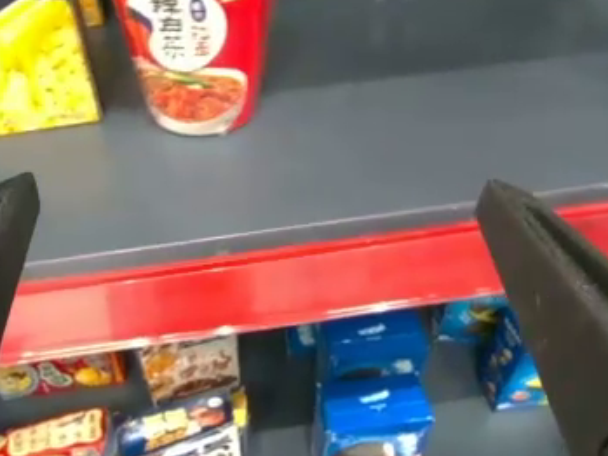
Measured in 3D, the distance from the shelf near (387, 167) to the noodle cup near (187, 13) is 5.0in.
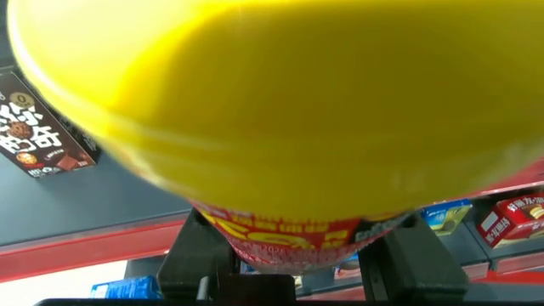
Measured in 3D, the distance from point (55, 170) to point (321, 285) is 21.7in.
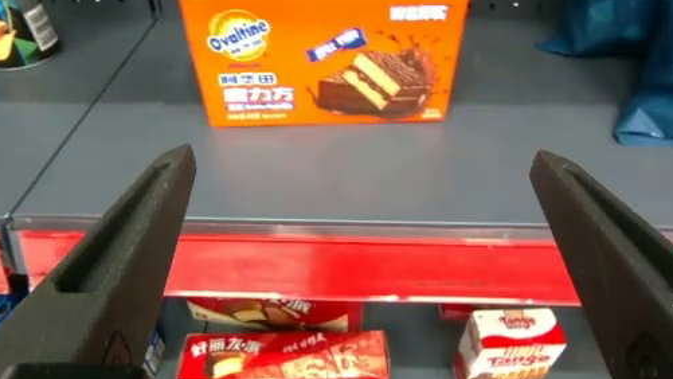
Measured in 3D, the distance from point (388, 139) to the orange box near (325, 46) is 3.1in.
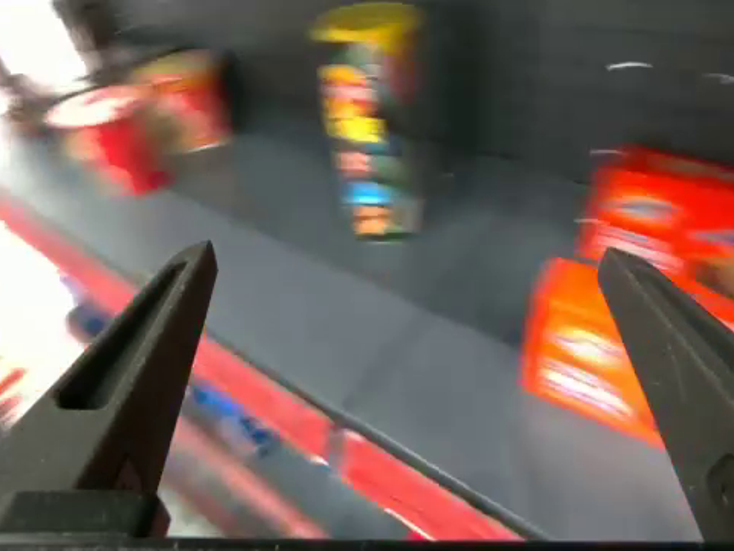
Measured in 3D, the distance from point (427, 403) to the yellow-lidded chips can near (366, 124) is 8.6in.
